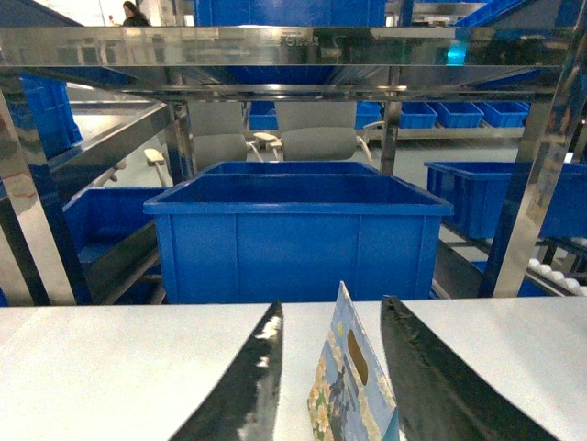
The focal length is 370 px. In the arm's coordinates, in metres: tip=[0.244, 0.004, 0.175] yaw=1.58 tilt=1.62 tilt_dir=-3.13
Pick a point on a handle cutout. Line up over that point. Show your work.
Handle cutout: at (358, 357)
Where the gripper would land: below the image
Offset right in the image ≈ 0.032 m
Offset up in the image ≈ 0.123 m
Image right, in the arm's axes = (cos(yaw), sin(yaw)) = (cos(1.58), sin(1.58)) = (-0.009, 1.000)
Image up, in the arm's axes = (-sin(yaw), cos(yaw)) = (-1.000, -0.009)
Move = offset right * image right + offset up * image up = 0.032 * (-0.009, 1.000) + 0.123 * (-1.000, -0.009) = (-0.123, 0.031) m
Target = tip + move = (0.244, 0.004) + (-0.123, 0.031) = (0.121, 0.035) m
Length of the move = sqrt((-0.123)^2 + 0.031^2) = 0.127 m
Lined up to begin with (within 0.02 m)? 0.127 >= 0.02, so no
